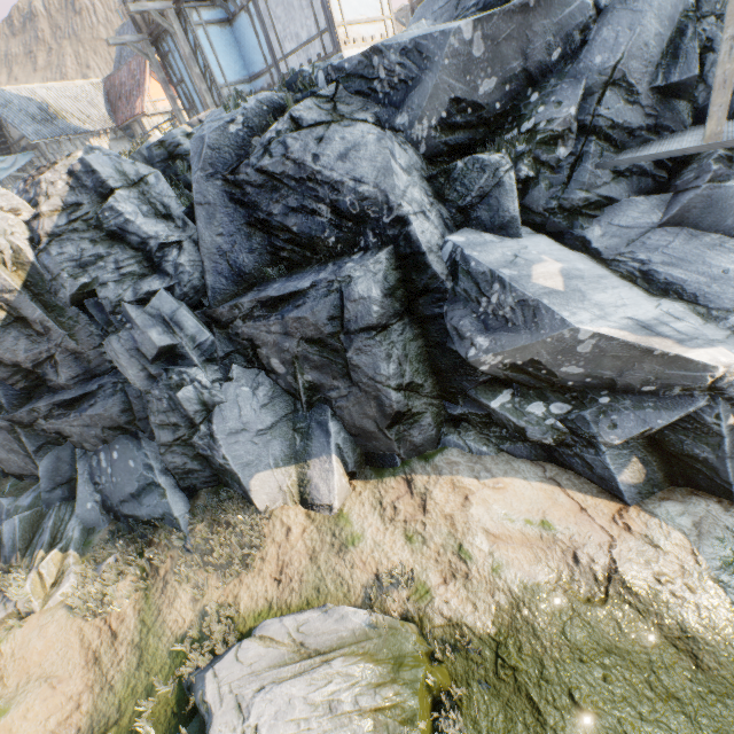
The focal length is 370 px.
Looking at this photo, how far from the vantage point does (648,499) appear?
763cm

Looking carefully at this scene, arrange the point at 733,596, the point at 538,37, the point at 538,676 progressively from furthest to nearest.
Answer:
the point at 538,37
the point at 733,596
the point at 538,676

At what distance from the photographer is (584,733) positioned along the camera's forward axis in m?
5.07

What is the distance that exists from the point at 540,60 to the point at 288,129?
17.1 feet

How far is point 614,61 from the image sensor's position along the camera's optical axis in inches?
276

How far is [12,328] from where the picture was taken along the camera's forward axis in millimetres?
8328

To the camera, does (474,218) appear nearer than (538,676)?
No

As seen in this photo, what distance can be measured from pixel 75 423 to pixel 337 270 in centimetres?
794

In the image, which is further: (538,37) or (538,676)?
(538,37)

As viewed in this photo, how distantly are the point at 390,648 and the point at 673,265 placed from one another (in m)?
8.94

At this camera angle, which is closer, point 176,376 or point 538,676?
point 538,676

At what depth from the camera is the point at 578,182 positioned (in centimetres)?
788

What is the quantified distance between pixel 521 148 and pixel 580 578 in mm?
8452

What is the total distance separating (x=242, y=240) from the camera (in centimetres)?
841

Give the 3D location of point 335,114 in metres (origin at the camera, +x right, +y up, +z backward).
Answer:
(-0.65, 5.18, -7.52)

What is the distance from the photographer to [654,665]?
5.55 meters

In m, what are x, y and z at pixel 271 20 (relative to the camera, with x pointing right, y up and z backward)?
(-3.18, 11.54, -12.20)

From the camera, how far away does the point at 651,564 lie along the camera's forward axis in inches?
254

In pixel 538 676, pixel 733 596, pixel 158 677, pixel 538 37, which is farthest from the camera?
pixel 538 37

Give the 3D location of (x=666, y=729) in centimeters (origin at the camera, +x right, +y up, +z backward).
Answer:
(412, -498, -504)

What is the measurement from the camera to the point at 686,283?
7234 mm

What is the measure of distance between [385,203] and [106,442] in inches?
365

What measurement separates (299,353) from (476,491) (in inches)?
191
